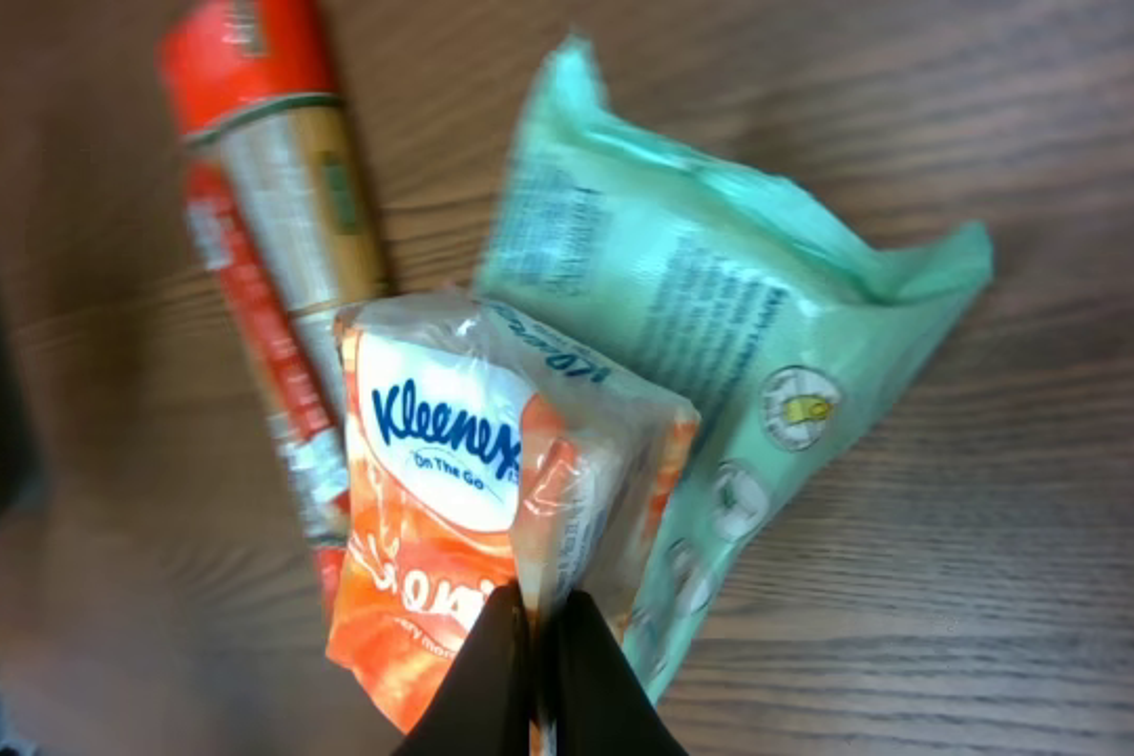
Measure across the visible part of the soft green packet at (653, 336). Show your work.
Real span ≈ 6.7 cm
Endpoints: (500, 217), (820, 465)
Span in the image = √((820 − 500)² + (465 − 217)²) = 405 px
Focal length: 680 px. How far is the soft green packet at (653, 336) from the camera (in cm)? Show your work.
Distance = focal length × real span ÷ span in the image = 680 × 6.7 ÷ 405 = 11.2 cm
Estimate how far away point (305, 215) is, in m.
0.266
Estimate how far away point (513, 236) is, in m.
0.121
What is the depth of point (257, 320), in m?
0.277
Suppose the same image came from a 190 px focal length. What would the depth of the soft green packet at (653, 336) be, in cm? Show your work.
Distance = focal length × real span ÷ span in the image = 190 × 6.7 ÷ 405 = 3.1 cm
